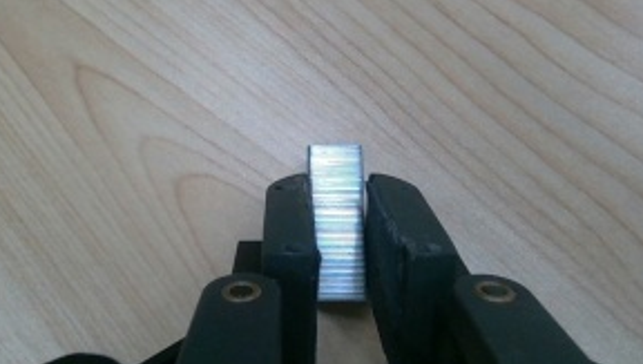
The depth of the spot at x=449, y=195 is 11.5 cm.
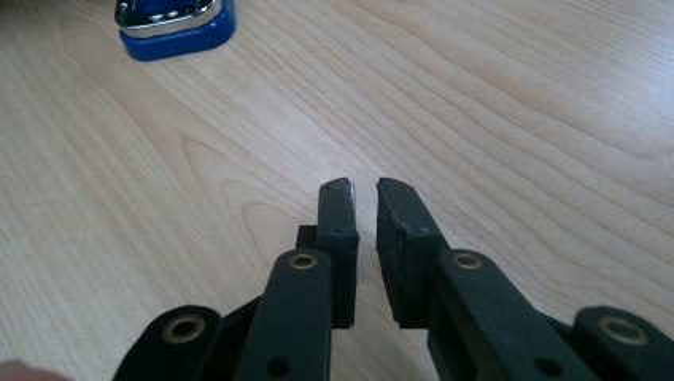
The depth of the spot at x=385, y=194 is 9.2 cm.
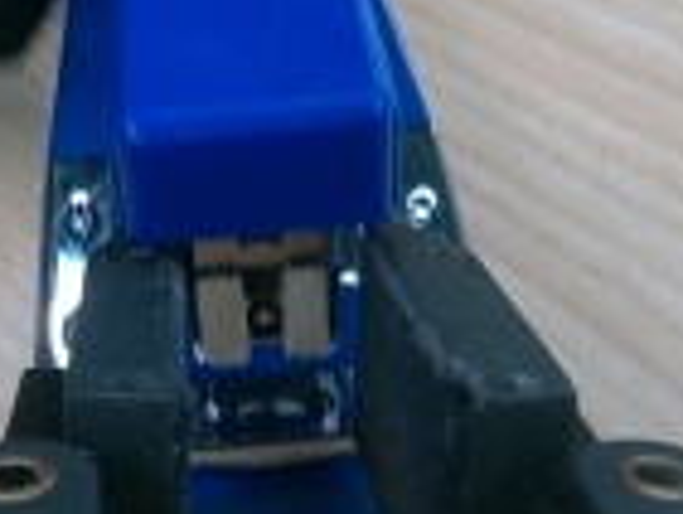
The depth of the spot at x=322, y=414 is 10.1 cm.
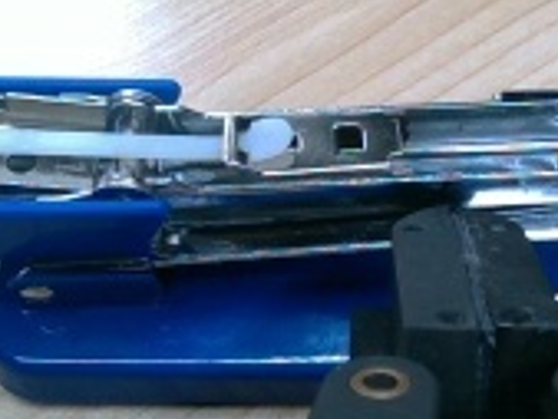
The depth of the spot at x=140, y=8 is 17.4 cm.
